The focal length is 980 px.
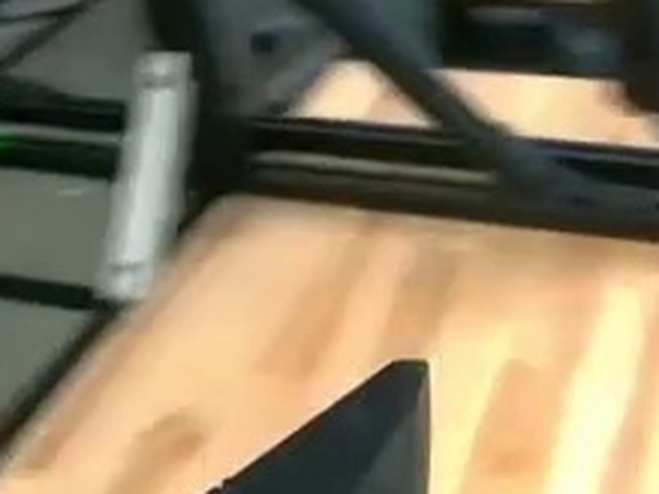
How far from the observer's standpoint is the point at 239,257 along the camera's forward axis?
0.639 m

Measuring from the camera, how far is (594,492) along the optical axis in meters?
0.445

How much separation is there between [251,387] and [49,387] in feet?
0.371

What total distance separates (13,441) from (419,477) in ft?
1.602

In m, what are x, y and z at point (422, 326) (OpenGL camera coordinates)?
(0.054, -0.045, -0.555)

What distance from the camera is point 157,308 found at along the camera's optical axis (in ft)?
2.013

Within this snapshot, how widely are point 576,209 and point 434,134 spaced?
13.1 cm

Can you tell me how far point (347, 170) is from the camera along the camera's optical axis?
0.667m

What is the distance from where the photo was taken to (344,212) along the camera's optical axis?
2.153ft

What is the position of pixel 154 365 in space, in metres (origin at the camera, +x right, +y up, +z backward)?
(-0.092, -0.066, -0.575)

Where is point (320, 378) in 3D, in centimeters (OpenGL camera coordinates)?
(-0.2, -7.0, -54.0)

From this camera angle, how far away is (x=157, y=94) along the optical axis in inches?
24.97

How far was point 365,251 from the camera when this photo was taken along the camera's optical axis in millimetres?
617

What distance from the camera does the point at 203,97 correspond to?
0.650 m

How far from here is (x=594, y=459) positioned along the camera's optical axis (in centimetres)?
45.8

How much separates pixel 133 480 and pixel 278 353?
0.100m

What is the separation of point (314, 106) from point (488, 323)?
10.22 inches
